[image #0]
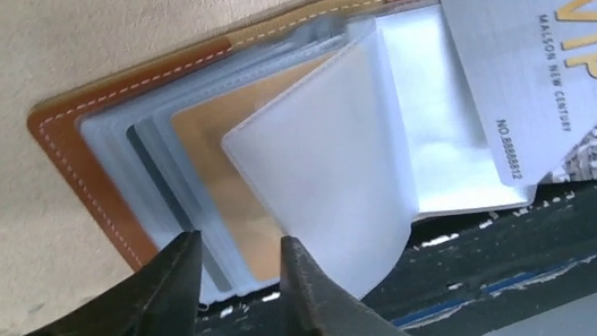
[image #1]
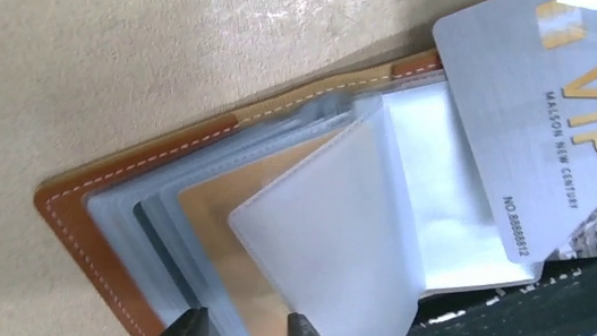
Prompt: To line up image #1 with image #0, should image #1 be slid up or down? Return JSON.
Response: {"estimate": "up"}

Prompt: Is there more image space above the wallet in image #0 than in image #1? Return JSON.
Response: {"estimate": "no"}

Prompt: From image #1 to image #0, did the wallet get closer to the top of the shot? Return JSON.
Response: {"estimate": "yes"}

